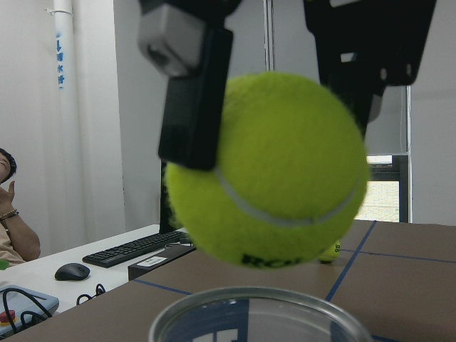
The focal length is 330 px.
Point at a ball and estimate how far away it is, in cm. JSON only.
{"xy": [282, 192], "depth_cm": 9.3}
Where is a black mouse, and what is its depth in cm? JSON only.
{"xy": [73, 271], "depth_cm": 101.6}
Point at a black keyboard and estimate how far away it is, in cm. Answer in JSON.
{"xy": [115, 256], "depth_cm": 117.8}
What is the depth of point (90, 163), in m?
2.39
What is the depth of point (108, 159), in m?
2.31
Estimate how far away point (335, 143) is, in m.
0.10
